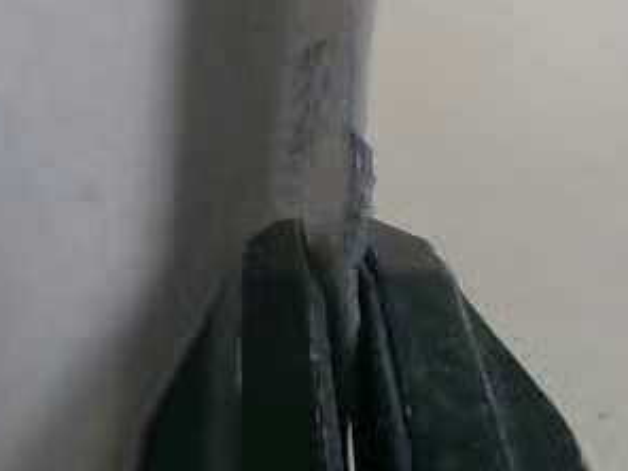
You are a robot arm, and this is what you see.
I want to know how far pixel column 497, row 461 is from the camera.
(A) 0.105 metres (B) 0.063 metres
(B)
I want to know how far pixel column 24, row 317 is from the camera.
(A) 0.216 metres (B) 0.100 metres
(B)
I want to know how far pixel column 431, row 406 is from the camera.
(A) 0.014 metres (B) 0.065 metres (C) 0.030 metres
(B)
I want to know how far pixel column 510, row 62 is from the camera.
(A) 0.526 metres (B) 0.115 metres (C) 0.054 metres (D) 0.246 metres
(B)
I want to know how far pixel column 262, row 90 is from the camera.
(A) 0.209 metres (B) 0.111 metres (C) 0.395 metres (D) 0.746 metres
(B)
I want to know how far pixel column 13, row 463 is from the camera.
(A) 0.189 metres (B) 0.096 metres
(B)
